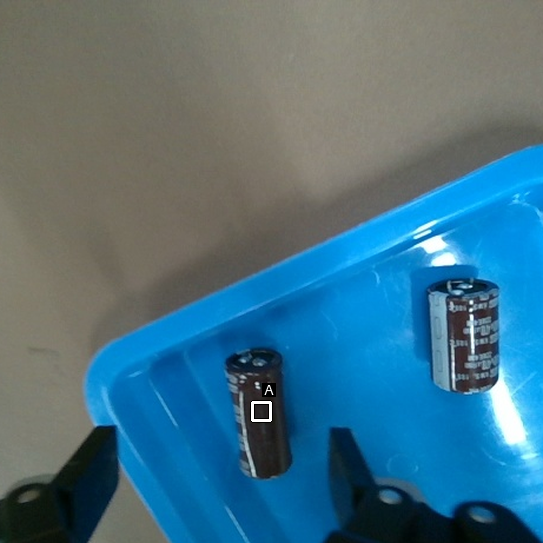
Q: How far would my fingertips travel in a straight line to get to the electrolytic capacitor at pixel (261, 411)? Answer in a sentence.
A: The Euclidean distance from the gripper fingertips to the electrolytic capacitor at pixel (261, 411) is 5.9 cm.
